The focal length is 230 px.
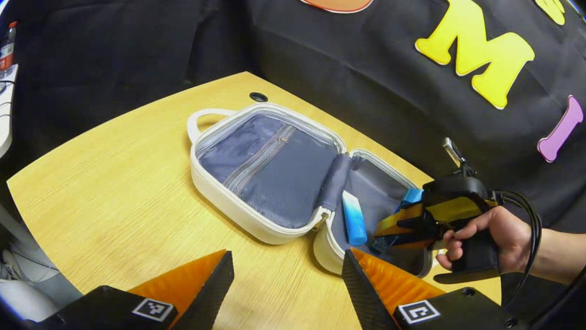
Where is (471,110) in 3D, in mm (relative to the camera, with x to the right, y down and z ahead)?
(525, -179, 510)

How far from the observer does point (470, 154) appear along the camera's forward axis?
583mm

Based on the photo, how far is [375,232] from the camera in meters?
0.344

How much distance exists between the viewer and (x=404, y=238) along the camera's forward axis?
0.296m

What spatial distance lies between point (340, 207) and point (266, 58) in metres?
0.571

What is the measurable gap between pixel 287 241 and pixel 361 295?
184mm

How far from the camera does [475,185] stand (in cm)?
19.4

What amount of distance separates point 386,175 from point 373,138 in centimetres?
27.9

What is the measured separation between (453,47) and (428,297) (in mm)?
683

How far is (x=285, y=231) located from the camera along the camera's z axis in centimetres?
25.1

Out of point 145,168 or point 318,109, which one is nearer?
point 145,168

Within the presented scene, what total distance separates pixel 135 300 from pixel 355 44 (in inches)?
28.00

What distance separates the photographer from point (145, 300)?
0.064 metres

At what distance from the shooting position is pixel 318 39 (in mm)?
580

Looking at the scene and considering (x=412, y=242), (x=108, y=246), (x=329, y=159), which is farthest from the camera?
(x=329, y=159)

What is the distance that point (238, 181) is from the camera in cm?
30.4

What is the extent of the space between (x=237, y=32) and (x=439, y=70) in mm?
645

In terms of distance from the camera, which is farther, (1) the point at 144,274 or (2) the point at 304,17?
(2) the point at 304,17

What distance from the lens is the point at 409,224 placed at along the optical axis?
275 millimetres

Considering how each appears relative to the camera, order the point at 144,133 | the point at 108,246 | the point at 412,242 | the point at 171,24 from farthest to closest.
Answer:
the point at 171,24 → the point at 144,133 → the point at 412,242 → the point at 108,246

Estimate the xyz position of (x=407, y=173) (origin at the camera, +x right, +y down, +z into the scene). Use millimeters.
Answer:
(343, 29, 634)

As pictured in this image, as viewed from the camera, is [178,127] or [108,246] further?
[178,127]

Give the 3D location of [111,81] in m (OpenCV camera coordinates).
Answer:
(-0.594, -0.306, 0.529)
